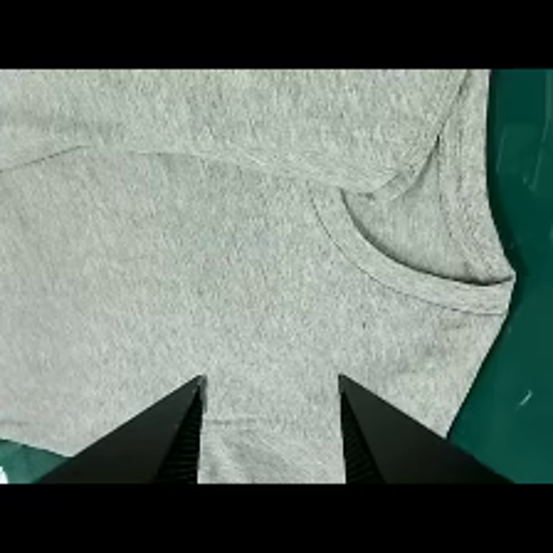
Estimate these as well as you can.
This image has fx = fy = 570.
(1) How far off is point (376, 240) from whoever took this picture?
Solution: 31.4 cm.
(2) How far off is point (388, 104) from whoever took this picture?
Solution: 28.3 cm.
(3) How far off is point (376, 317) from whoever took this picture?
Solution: 32.9 cm.
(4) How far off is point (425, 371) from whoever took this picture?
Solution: 32.8 cm.
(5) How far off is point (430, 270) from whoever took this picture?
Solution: 30.7 cm.
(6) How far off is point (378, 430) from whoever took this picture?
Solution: 13.8 cm.
